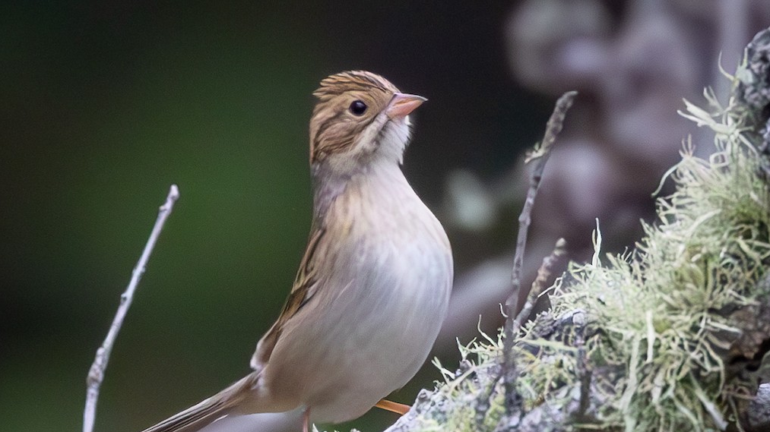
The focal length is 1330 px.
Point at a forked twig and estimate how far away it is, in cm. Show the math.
Location: (521, 244)
Opposite edges: (508, 414), (565, 94)
Apparent size = sqrt((565 - 508)^2 + (414 - 94)^2) = 325 px
Real size: about 7.0 cm
Distance = focal length * real size / apparent size = 1330 * 7.0 / 325 = 28.6 cm
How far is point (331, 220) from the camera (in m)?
0.415
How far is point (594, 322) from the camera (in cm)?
31.1
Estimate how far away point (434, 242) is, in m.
0.404
